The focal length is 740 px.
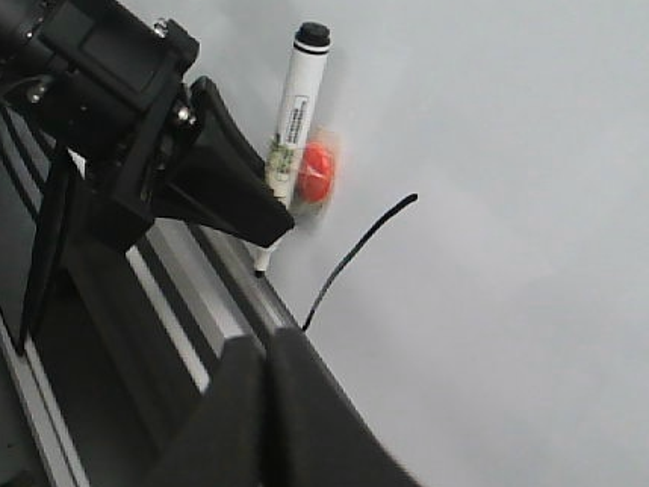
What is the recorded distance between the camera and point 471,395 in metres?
0.309

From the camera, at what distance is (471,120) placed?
0.933 ft

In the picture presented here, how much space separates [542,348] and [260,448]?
0.212 metres

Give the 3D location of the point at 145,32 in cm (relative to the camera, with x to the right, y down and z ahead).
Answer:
(-7.3, -8.6, 29.3)

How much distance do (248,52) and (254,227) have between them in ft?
0.346

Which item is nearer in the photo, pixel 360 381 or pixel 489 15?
pixel 489 15

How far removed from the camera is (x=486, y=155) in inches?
11.12

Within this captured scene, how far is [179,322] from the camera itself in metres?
0.498

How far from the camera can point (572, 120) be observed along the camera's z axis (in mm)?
254

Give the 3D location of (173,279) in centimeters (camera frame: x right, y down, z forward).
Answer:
(-9.7, 2.3, 47.4)

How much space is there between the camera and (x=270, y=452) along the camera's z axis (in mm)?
95

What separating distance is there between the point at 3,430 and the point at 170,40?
1.121 m

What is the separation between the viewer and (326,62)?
33.6 centimetres

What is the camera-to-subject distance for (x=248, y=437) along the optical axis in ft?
0.275

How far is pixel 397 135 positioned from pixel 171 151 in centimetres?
9.6

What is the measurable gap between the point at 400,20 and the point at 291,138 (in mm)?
82

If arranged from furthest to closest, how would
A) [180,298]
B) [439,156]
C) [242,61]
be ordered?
[180,298] > [242,61] > [439,156]

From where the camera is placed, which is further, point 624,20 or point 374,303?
point 374,303

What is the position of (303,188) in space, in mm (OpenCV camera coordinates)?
(-10, -27, 364)

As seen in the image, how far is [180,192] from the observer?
32.1cm

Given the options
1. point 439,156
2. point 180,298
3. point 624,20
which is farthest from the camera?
point 180,298

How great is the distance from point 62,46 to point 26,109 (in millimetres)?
33

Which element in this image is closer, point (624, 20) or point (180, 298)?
point (624, 20)
